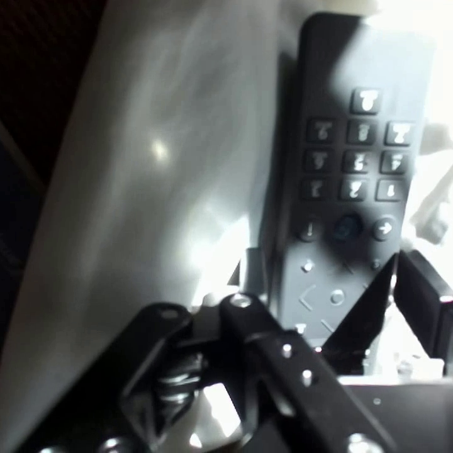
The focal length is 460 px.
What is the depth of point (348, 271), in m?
0.163
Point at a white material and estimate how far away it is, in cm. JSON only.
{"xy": [150, 221], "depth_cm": 13.8}
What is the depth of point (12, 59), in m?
0.149
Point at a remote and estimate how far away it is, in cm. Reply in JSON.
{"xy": [363, 63], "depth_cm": 14.1}
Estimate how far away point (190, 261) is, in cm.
14.7
